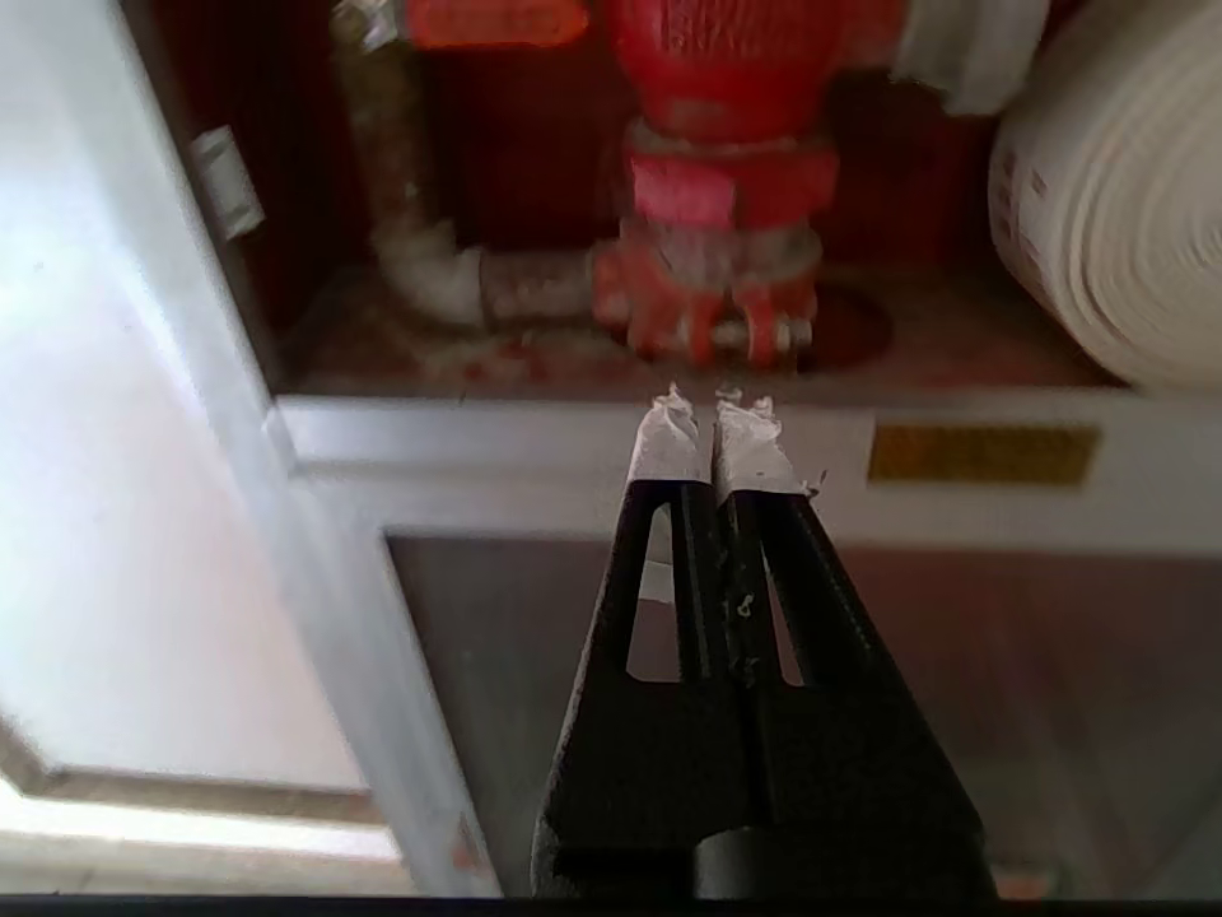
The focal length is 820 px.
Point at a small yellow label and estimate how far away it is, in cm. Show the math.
Position in the image: (1038, 456)
Edges: (871, 455), (1094, 457)
Size in pixels = √((1094 − 871)² + (457 − 455)²) = 223 px
True size ≈ 9.4 cm
Depth = focal length × true size / size in pixels = 820 × 9.4 / 223 = 34.6 cm
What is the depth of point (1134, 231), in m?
0.326
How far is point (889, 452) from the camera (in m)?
0.355
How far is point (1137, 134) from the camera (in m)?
0.304
